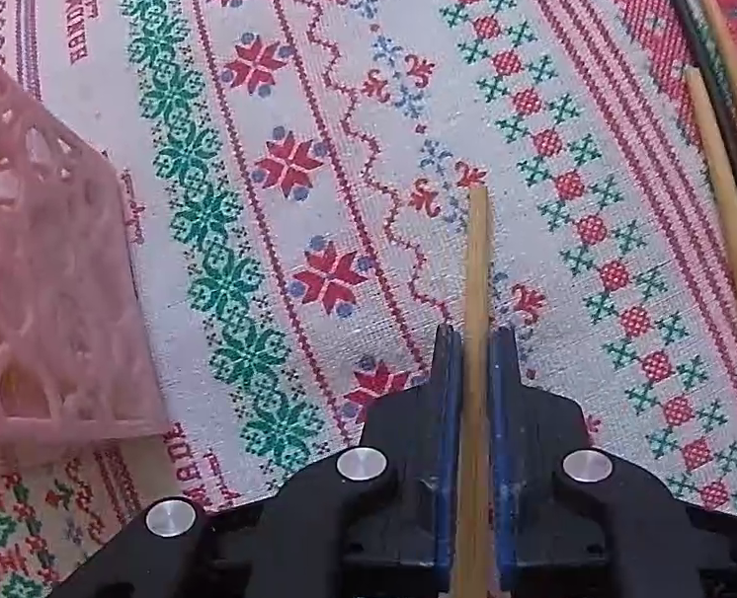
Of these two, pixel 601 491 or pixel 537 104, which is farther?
pixel 537 104

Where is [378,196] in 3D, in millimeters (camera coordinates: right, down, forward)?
(2, -23, 137)

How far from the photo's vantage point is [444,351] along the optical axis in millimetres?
116

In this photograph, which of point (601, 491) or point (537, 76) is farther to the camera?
point (537, 76)

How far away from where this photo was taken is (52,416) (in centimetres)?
9.1

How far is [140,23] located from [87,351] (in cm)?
9.6

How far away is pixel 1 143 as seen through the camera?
93 mm

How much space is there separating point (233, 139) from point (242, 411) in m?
0.064

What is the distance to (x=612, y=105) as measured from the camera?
13.1cm

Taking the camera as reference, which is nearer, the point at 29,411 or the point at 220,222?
the point at 29,411

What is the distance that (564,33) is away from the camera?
0.135 m

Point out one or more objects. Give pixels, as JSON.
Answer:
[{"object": "chopstick", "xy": [475, 443]}]

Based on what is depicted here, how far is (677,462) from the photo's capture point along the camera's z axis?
12.1 centimetres

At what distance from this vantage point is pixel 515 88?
0.135m

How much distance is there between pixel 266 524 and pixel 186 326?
78 millimetres

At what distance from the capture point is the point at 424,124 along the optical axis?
5.41 inches

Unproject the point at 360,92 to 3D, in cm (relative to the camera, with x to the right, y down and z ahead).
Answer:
(-0.3, -4.9, 14.0)

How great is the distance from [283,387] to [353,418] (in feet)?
0.056
